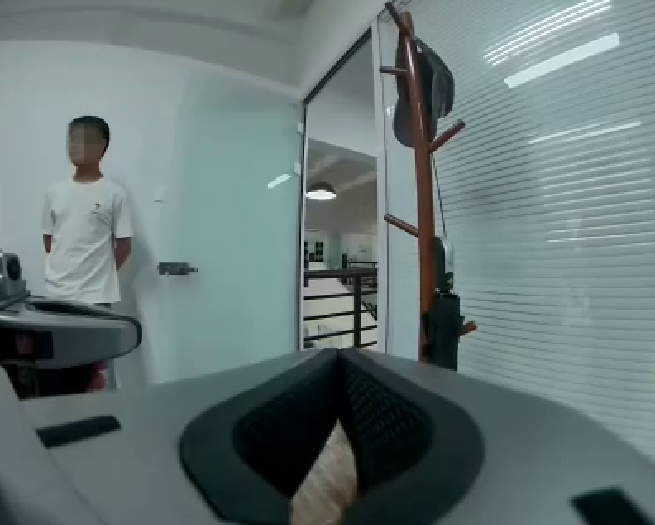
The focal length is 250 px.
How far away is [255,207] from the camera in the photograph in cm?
159.0

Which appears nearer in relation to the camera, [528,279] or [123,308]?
[528,279]

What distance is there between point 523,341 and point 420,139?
553mm

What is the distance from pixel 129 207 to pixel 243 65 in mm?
1342

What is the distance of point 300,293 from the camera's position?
1771 millimetres

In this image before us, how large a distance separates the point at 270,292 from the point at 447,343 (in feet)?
4.566

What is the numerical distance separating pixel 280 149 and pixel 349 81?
74.6 centimetres

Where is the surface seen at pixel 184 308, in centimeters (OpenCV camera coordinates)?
(-84.7, 28.9, 138.2)

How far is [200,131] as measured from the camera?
1.390 meters

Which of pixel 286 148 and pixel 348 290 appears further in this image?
pixel 348 290

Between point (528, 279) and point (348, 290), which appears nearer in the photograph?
point (528, 279)

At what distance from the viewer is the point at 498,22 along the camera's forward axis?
1.504 feet

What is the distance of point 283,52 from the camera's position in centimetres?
168.3

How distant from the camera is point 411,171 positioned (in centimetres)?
84.2

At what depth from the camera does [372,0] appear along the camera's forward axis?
91.5cm

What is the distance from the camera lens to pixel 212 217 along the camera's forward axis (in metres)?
1.455

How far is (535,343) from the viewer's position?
499mm

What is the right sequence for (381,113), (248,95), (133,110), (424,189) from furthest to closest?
(248,95) > (133,110) > (381,113) > (424,189)

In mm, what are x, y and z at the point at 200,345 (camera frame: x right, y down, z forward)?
(-770, 518, 1432)

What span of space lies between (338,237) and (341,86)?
1.847m

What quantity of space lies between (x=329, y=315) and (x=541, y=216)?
2183 mm

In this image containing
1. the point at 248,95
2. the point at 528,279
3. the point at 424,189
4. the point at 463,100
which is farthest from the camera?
the point at 248,95

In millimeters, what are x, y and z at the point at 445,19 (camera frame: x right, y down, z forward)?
(441, -891, 615)
